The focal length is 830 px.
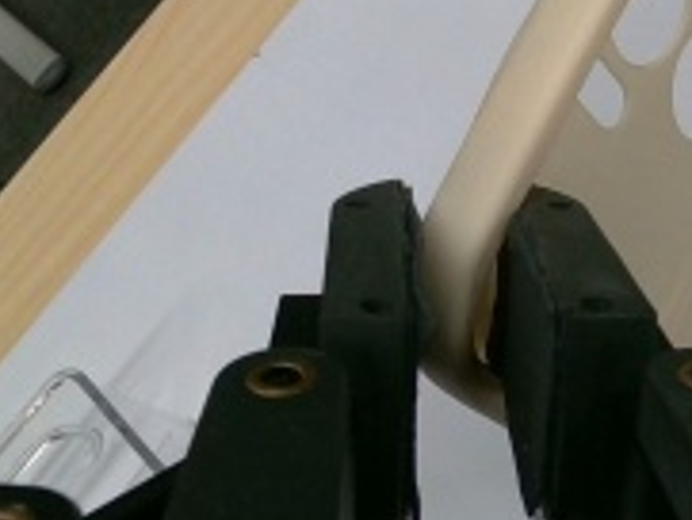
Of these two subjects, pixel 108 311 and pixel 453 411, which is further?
pixel 108 311

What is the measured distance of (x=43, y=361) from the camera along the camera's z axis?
1.249ft

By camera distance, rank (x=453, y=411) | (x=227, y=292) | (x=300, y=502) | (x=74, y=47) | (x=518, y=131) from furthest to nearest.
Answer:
(x=74, y=47) → (x=227, y=292) → (x=453, y=411) → (x=518, y=131) → (x=300, y=502)

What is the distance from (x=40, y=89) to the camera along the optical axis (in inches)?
53.69

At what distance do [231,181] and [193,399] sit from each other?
0.099 m

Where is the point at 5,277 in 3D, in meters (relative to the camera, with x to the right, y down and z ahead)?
(-0.172, 0.009, 0.434)

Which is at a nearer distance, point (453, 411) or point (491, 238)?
point (491, 238)

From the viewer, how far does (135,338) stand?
36.7 centimetres

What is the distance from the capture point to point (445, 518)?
291 mm

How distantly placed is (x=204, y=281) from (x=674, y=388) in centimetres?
30.6

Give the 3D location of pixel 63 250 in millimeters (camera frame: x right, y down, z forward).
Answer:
(-141, -5, 426)

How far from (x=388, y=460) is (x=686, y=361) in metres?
0.030

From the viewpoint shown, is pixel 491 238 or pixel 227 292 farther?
pixel 227 292

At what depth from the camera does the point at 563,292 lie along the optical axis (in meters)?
0.082

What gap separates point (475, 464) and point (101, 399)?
16.5 centimetres

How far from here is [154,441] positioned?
344 mm

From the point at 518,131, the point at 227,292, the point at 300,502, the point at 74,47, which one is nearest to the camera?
the point at 300,502

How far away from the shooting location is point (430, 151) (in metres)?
0.344

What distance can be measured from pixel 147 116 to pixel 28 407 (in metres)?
0.157

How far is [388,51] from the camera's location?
37.1 centimetres

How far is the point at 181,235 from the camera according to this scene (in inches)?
14.86

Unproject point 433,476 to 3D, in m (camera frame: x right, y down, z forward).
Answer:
(0.032, 0.078, 0.297)
